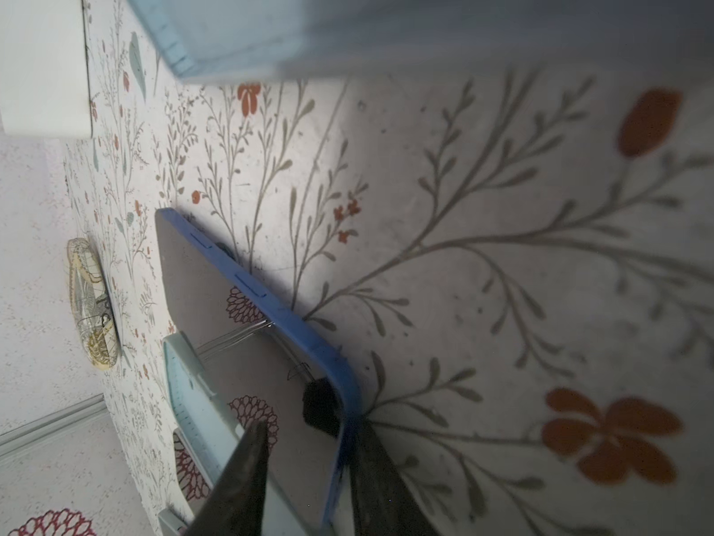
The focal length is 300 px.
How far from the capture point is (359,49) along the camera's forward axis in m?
0.07

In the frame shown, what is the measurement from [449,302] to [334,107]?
5.5 cm

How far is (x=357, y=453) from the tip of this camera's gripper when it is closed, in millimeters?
16

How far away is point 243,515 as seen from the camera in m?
0.06

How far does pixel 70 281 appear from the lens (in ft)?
1.01

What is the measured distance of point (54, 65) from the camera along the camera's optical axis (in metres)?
0.20

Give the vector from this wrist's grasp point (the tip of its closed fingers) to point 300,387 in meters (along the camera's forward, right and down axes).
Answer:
(0.014, -0.005, -0.010)

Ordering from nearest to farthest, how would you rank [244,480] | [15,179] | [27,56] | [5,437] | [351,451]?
[244,480] → [351,451] → [27,56] → [15,179] → [5,437]

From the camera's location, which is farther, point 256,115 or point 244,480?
point 256,115

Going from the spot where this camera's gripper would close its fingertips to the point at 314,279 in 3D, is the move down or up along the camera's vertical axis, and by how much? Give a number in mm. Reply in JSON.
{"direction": "up", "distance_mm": 47}

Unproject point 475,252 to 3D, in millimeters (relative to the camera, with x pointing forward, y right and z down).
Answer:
(66, 23, -3)

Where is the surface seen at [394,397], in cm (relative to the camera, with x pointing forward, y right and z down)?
(8.7, 0.9, 3.4)

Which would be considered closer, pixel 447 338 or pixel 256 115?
pixel 447 338

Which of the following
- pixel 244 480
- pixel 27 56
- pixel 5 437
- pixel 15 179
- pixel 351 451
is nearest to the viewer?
pixel 244 480

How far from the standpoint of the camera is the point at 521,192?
0.06 metres

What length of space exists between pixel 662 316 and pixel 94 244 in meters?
0.46

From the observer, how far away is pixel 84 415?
596 mm

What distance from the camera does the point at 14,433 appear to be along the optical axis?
20.14 inches

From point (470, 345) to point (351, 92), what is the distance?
0.206ft

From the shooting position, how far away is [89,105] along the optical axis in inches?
8.96

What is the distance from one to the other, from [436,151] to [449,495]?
7.9cm

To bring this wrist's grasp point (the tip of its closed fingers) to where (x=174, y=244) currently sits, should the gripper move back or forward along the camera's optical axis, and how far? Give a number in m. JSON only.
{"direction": "forward", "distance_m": 0.054}

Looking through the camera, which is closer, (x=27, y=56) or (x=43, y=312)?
(x=27, y=56)

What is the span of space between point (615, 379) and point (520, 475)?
0.092ft

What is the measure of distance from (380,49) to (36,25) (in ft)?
0.93

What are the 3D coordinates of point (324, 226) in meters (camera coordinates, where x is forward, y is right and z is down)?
(0.090, -0.011, -0.012)

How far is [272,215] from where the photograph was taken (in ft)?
0.34
